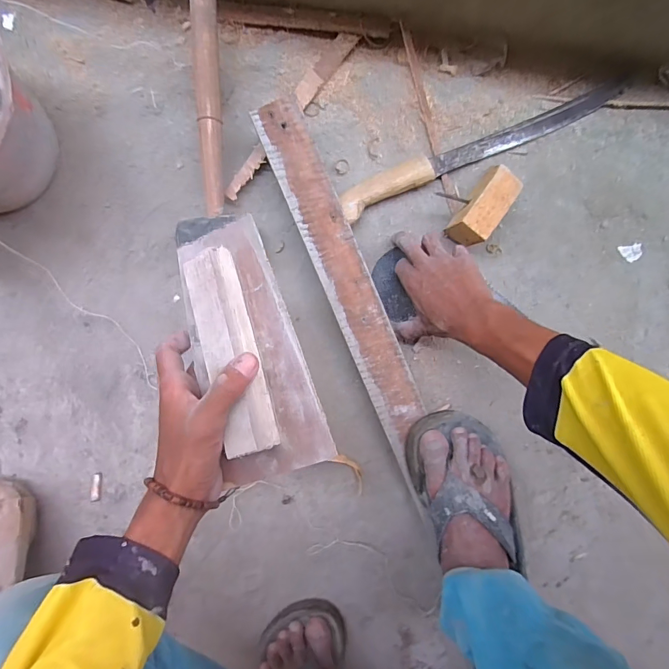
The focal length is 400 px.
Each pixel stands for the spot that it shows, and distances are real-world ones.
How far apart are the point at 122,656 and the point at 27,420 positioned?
0.40 m

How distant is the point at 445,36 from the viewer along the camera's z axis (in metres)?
0.50

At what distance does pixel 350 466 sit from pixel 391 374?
14.7 centimetres

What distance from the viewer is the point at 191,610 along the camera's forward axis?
0.55 meters

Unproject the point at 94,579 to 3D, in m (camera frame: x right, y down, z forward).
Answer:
(-0.154, 0.157, 0.256)

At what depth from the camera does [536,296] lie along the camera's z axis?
0.54 metres

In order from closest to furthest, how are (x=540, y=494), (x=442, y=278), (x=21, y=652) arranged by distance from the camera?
(x=21, y=652), (x=442, y=278), (x=540, y=494)

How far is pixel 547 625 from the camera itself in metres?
0.30

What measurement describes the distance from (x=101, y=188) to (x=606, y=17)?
2.036 feet

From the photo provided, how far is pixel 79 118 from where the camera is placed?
1.662 feet

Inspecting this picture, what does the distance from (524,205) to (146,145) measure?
1.646ft

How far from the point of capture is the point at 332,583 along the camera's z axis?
0.55m

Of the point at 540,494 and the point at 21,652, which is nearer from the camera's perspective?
the point at 21,652

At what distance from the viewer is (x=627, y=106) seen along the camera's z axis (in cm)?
53.3

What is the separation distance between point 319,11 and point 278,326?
440mm

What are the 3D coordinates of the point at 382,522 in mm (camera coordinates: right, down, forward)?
(67, 259, 547)

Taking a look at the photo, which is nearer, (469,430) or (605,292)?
(469,430)

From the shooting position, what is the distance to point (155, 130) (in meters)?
0.51

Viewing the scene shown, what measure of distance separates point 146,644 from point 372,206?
0.48 meters

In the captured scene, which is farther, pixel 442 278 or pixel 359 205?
pixel 359 205

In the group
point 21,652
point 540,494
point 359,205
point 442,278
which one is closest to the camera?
point 21,652

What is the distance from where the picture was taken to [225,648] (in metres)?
0.56

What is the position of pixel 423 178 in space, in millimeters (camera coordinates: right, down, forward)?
(113, -198, 506)
